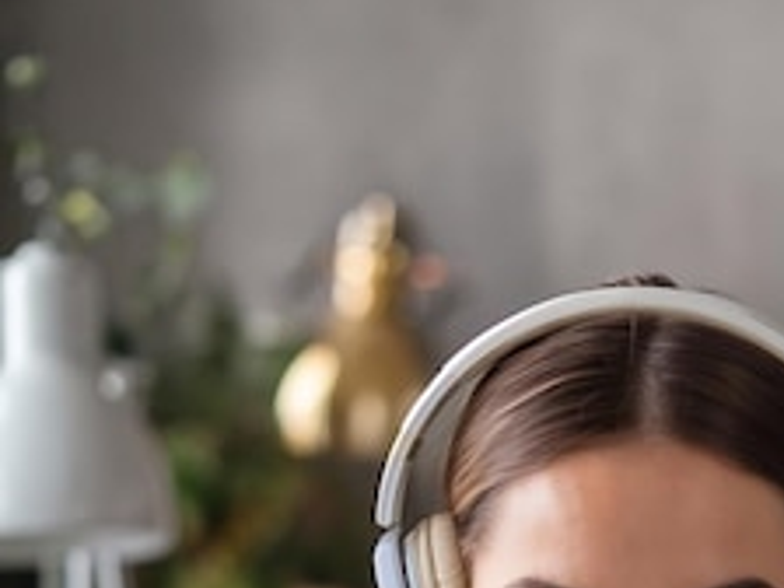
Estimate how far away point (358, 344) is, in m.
4.77
